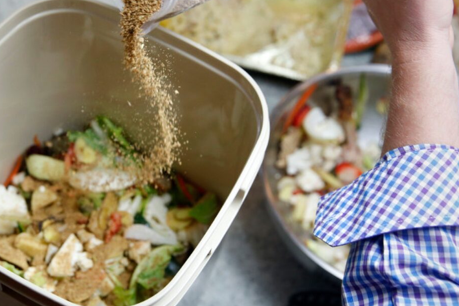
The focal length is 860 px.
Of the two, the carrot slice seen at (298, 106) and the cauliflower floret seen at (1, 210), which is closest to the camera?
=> cauliflower floret
